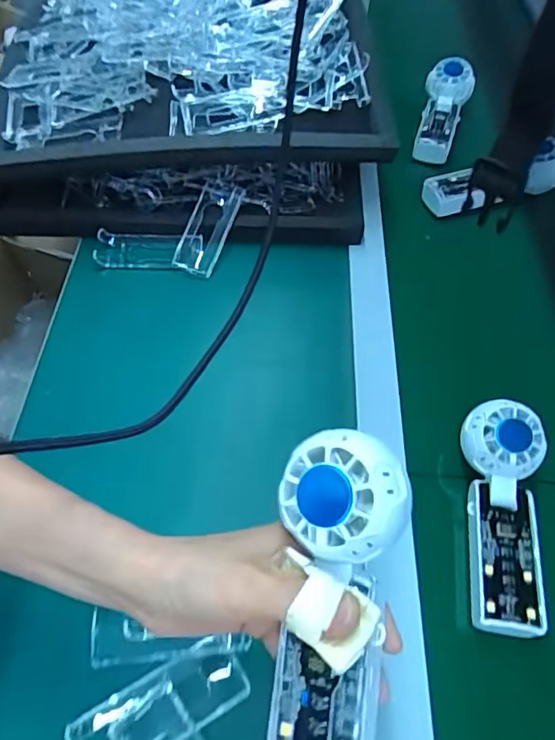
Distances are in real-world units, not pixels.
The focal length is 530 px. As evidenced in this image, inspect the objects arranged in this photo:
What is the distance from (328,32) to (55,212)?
0.36m

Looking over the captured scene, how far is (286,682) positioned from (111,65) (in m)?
0.61

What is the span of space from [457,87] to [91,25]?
0.46m

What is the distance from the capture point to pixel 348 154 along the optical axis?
1.771 ft

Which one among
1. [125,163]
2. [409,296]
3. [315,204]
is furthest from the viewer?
[409,296]

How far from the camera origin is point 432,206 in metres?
0.62

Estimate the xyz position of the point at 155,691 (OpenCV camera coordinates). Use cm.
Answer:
(-7.9, 20.9, 34.5)

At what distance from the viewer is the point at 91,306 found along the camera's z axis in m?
0.59

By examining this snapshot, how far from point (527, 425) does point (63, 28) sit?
0.71 m

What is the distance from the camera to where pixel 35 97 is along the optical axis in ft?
1.93

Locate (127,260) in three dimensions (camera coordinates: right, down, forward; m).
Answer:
(-0.162, -0.118, 0.574)

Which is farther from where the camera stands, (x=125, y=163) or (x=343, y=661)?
(x=125, y=163)

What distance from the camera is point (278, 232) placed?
568mm

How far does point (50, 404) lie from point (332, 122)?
440 mm

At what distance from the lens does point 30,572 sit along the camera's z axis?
0.899 ft

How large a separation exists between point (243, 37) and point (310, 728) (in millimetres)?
619

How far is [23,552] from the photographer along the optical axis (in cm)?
27.1

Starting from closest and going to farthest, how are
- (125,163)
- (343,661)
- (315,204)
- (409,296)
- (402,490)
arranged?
(343,661), (402,490), (125,163), (315,204), (409,296)

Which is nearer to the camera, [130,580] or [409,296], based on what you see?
[130,580]

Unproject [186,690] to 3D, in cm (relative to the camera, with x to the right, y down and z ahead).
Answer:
(-6.0, 21.0, 34.8)

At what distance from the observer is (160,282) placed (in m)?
0.57

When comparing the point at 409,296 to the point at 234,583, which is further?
the point at 409,296

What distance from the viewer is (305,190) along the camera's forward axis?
0.59 m
